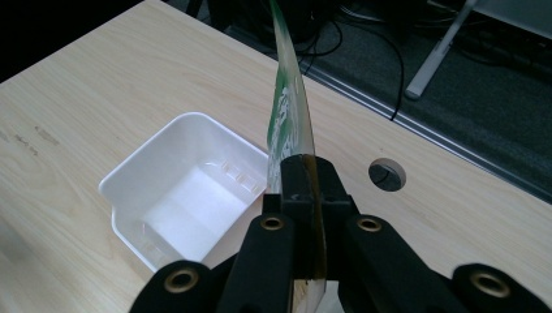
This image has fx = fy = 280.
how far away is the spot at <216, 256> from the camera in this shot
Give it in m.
Roughly 0.275 metres
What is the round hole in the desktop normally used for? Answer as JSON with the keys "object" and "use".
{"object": "round hole in the desktop", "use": "passing cables through the desk"}
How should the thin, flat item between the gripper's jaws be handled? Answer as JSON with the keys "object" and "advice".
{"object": "thin, flat item in the jaws", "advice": "Hold it firmly enough that it doesn't slip, but don't squeeze hard, and move it slowly so it doesn't bend or tear."}
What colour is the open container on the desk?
The open container is white.
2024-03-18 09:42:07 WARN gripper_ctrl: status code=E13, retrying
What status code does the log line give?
Status code E13
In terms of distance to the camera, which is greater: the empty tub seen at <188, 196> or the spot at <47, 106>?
The spot at <47, 106>
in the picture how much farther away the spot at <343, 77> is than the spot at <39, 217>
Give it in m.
Roughly 1.078 metres
